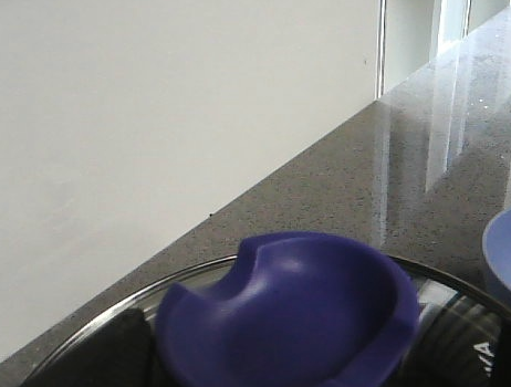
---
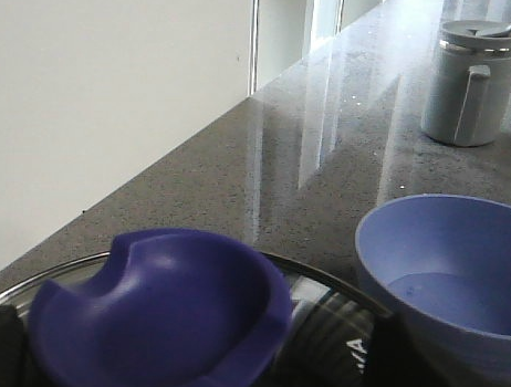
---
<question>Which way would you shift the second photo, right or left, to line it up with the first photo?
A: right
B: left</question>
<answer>A</answer>
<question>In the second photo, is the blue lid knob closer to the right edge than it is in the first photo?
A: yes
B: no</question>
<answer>B</answer>
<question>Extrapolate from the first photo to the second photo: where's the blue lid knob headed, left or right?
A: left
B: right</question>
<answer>A</answer>
